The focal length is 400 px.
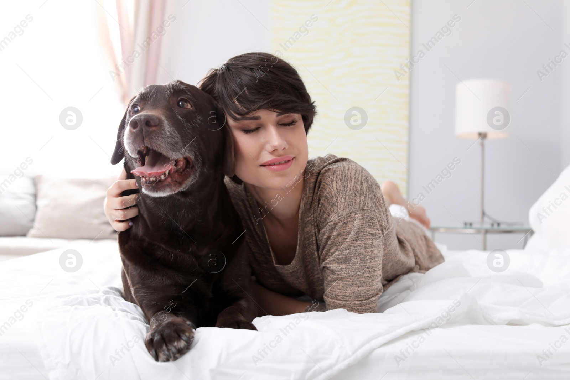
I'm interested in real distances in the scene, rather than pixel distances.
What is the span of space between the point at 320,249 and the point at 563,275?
0.94 meters

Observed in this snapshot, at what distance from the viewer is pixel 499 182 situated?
12.3 feet

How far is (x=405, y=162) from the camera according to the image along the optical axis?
3807 millimetres

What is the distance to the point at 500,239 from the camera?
376 cm

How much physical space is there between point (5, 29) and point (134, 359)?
4.29 m

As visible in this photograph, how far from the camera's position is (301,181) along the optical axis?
48.3 inches

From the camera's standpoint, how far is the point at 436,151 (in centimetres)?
382

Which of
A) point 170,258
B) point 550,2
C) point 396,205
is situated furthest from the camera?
point 550,2

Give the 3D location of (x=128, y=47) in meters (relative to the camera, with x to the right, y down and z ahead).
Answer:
(-1.53, -1.40, 3.88)

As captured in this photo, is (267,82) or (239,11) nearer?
(267,82)

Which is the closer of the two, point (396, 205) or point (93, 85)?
point (396, 205)

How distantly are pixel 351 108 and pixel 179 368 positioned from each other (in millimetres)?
3379

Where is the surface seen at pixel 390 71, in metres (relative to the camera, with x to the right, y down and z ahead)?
(1.02, -1.14, 3.83)

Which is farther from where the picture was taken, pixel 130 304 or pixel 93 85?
pixel 93 85

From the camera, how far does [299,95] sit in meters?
1.17

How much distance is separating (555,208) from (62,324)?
7.06ft

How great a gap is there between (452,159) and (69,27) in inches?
156

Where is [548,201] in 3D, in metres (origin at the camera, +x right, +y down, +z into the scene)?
(1.38, 0.06, 2.07)

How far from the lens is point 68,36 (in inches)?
154

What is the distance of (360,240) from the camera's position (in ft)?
3.49

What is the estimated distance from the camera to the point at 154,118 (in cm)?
101

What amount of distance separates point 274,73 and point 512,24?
3.60m

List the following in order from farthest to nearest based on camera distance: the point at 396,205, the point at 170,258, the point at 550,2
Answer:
the point at 550,2 > the point at 396,205 > the point at 170,258
